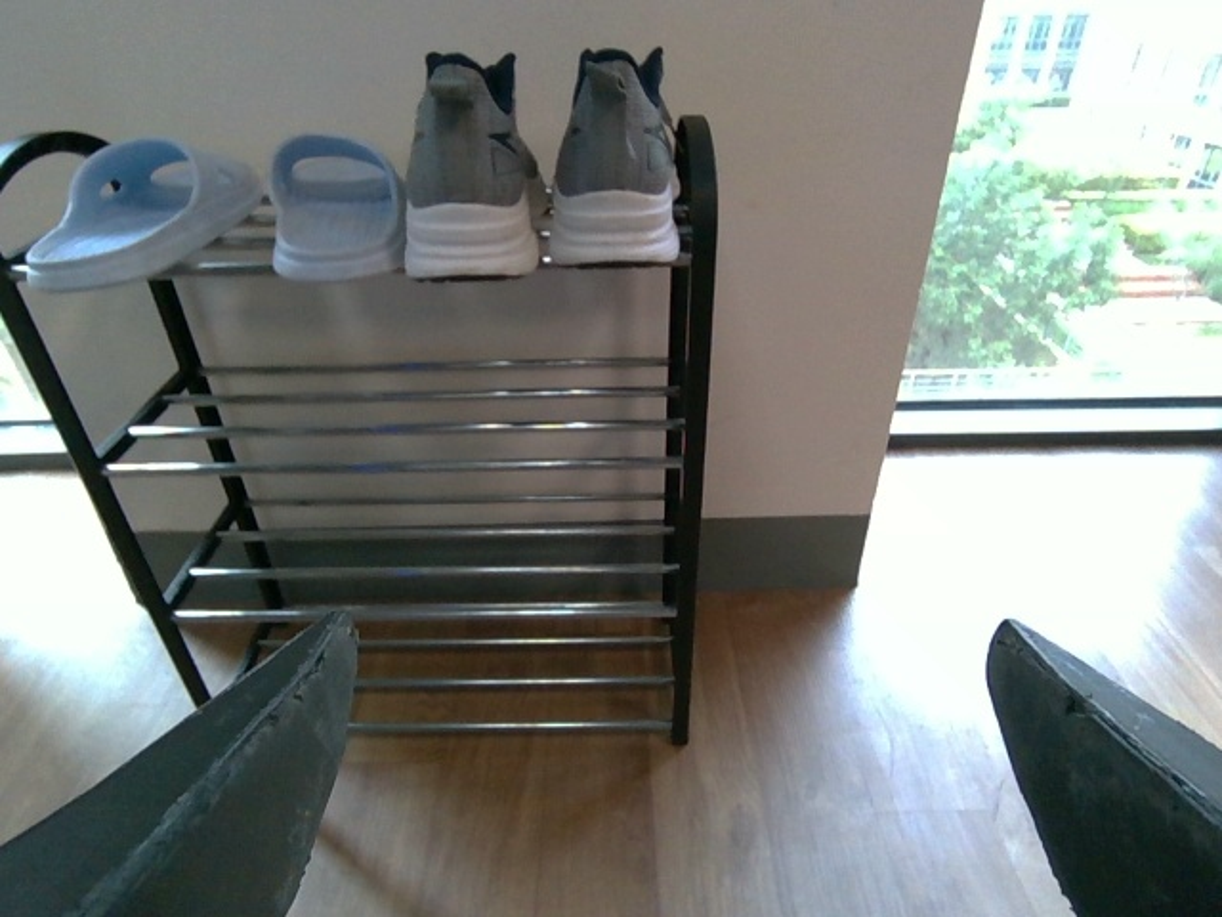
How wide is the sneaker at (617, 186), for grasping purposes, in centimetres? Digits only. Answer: 7.7
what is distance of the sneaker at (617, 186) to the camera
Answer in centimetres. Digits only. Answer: 50.9
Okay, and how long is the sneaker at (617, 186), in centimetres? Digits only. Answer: 13.2
